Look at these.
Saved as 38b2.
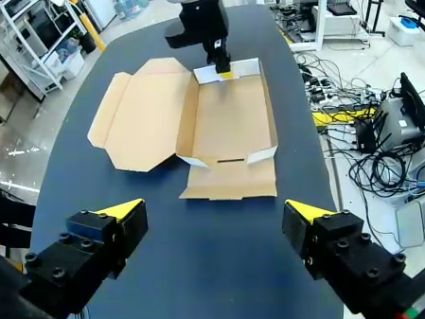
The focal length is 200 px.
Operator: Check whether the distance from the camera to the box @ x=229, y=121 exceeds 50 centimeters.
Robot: no
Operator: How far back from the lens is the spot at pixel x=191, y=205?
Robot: 30.6 centimeters
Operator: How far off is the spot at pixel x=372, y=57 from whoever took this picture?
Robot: 121.1 centimeters
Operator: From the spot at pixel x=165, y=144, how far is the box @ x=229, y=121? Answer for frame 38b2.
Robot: 12.3 centimeters
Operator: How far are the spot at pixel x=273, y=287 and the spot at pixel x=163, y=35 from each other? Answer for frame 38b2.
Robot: 73.2 centimeters
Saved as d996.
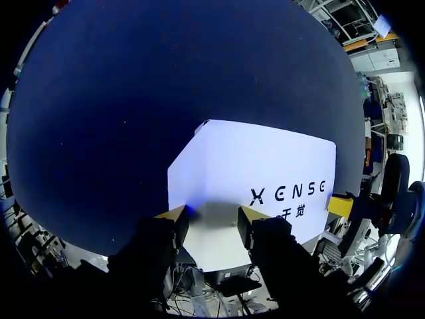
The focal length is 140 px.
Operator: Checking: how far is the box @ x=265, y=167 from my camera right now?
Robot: 11.9 centimeters
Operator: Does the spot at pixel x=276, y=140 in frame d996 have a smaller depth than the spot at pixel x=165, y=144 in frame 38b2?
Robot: yes
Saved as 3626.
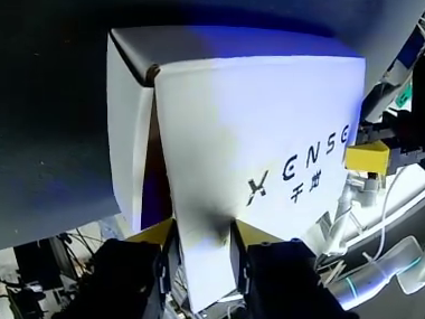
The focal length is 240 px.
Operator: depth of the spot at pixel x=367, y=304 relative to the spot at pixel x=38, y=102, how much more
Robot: 291.0 centimeters
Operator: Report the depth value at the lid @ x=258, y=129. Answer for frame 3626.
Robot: 9.3 centimeters
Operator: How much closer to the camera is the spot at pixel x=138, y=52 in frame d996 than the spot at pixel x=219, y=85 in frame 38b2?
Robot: 28.4 centimeters
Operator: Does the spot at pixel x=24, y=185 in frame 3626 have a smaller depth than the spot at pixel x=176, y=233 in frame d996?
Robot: no
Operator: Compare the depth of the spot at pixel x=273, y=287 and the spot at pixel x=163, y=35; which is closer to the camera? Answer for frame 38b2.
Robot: the spot at pixel x=273, y=287
